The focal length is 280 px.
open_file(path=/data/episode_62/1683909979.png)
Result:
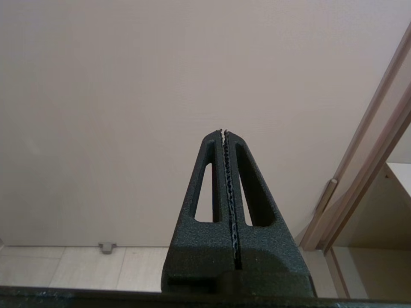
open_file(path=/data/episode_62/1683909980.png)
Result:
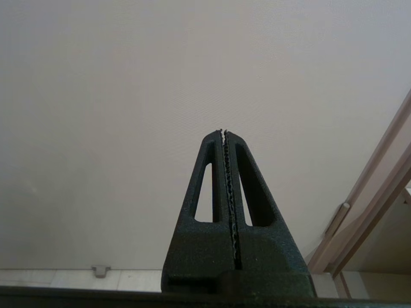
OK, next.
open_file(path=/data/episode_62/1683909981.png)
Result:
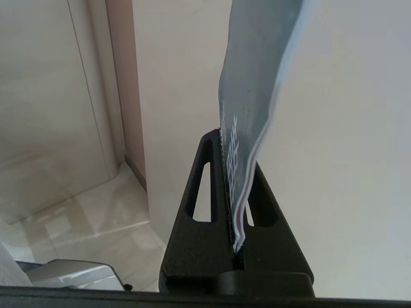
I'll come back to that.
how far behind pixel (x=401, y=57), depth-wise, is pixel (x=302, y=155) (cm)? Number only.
10.1

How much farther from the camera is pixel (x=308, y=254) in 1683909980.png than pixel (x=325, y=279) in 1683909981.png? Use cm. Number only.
41.0

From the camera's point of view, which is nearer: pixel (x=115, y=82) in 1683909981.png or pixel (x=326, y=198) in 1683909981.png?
pixel (x=326, y=198) in 1683909981.png

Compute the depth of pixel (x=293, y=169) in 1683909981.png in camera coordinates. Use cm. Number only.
30.6

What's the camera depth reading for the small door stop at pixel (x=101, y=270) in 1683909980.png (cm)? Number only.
76.2

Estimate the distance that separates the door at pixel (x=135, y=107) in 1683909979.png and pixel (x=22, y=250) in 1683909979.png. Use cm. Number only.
64.6

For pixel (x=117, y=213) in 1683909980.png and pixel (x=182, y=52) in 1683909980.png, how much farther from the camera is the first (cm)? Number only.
22.6

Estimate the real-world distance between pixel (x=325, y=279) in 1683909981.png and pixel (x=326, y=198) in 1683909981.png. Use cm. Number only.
12.5

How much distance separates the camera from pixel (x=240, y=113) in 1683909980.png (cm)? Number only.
46.1

